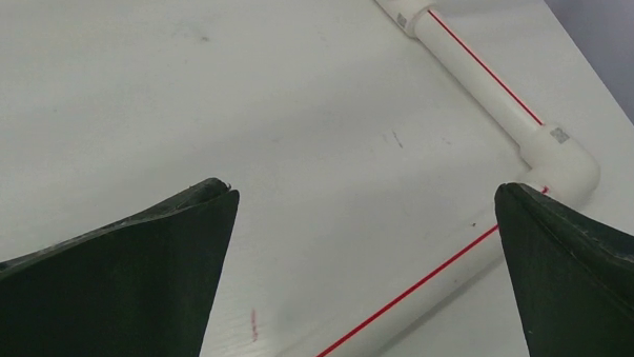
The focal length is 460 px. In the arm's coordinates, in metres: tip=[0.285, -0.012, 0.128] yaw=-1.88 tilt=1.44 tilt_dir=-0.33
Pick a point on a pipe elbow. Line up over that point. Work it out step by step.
Pipe elbow: at (561, 162)
Spot straight below the gripper: (343, 290)
Offset right in the image ≈ 0.130 m
Offset up in the image ≈ 0.072 m
Image right, in the arm's axes = (cos(yaw), sin(yaw)) = (cos(-1.88), sin(-1.88)) = (-0.304, -0.953)
Image up, in the arm's axes = (-sin(yaw), cos(yaw)) = (0.953, -0.304)
Move = offset right × image right + offset up × image up = 0.130 × (-0.304, -0.953) + 0.072 × (0.953, -0.304) = (0.029, -0.146) m
Goal = tip + move = (0.285, -0.012) + (0.029, -0.146) = (0.314, -0.158) m
Distance to move = √(0.029² + (-0.146)²) = 0.149 m
Lined up already (within 0.02 m)? 0.149 ≥ 0.02, so no
